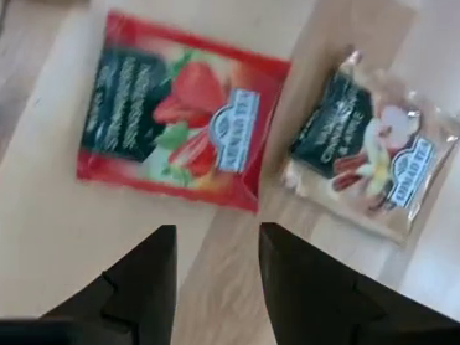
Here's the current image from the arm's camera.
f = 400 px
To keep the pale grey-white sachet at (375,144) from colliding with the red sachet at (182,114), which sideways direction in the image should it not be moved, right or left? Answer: Left.
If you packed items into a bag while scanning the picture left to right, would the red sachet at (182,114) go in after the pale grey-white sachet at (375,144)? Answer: No.
